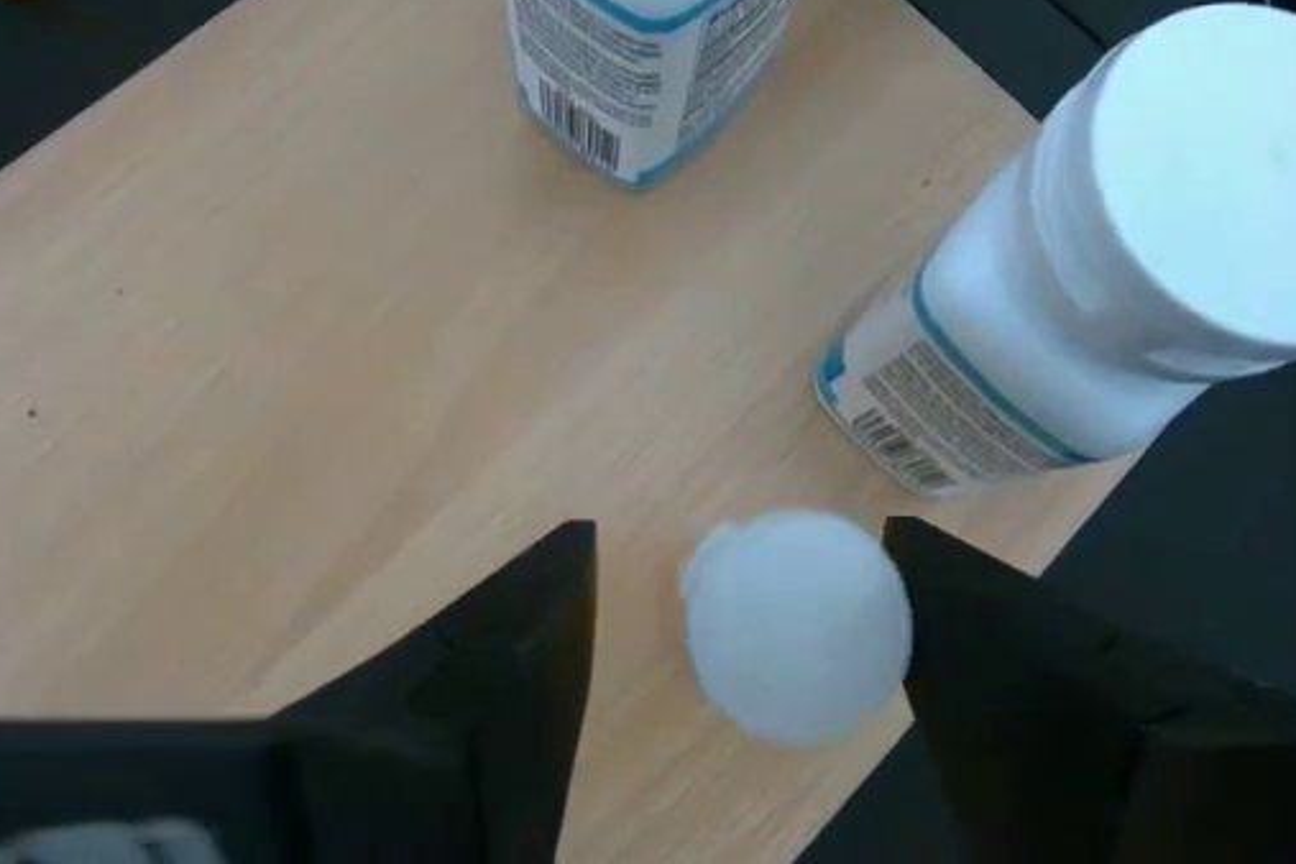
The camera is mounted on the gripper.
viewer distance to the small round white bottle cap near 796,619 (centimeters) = 8.9
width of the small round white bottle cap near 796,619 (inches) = 1.0
